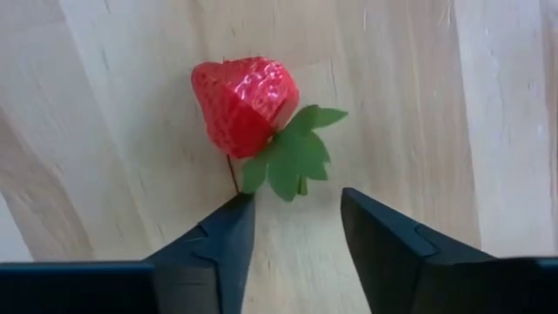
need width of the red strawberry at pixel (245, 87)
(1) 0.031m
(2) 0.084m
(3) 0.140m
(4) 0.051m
(1) 0.031m

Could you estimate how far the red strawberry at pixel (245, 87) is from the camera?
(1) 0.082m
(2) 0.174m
(1) 0.082m

